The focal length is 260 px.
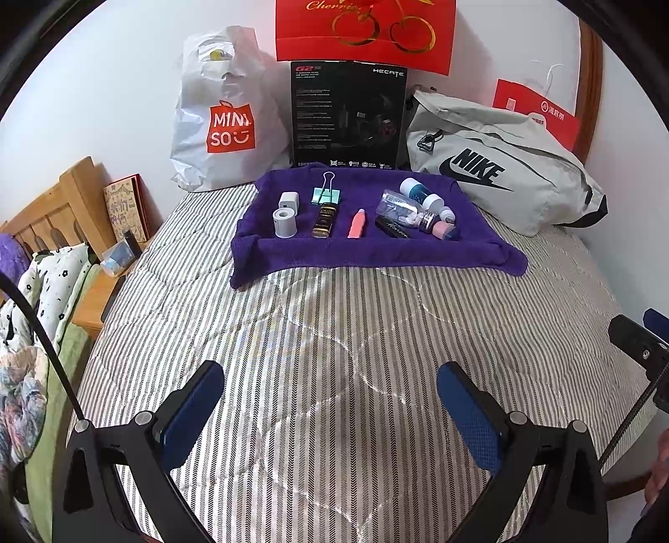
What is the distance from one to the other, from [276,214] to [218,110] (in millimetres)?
228

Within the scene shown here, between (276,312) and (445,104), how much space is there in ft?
1.461

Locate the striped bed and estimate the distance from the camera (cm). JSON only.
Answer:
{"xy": [335, 334], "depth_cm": 24.3}

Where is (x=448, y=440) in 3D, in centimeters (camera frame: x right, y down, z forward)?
(9.8, 12.5, 17.1)

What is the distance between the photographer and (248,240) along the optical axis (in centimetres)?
26.9

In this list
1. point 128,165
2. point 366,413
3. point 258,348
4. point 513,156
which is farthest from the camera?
point 128,165

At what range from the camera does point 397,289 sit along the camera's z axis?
0.922ft

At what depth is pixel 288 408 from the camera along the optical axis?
0.640 feet

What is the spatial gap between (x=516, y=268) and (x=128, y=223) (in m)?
0.953

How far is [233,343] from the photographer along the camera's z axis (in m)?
0.234

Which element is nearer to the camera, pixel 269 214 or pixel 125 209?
pixel 269 214

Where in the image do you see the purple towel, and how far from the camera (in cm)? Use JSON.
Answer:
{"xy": [376, 251], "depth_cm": 28.5}

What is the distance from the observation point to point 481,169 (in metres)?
0.356

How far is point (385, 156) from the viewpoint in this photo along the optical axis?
0.458 meters

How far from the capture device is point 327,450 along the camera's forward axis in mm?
172

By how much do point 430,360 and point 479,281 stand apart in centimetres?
14.1

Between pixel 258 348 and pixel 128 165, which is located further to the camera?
pixel 128 165

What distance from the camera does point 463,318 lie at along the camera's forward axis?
253 millimetres

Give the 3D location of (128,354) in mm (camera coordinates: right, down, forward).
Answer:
(-227, 72, 216)
